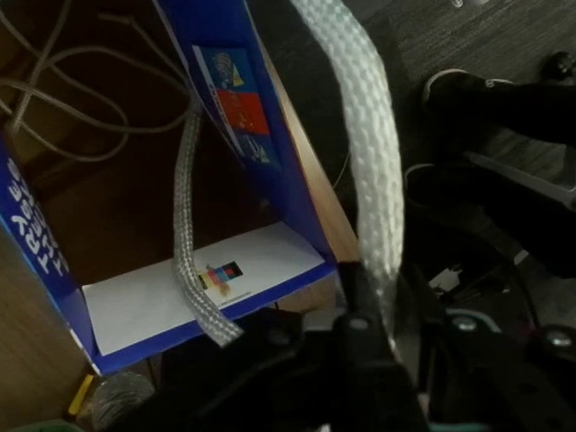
What's the depth to the box seen at (276, 255)? Answer in a sentence.
=> The camera is 39.1 centimetres from the box seen at (276, 255).
Work out how far the point at (392, 364) is from the camera's viewpoint. Answer in a sentence.
=> That's 10.6 centimetres.
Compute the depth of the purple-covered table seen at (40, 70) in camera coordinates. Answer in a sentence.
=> There isn't a purple-covered table in this view.
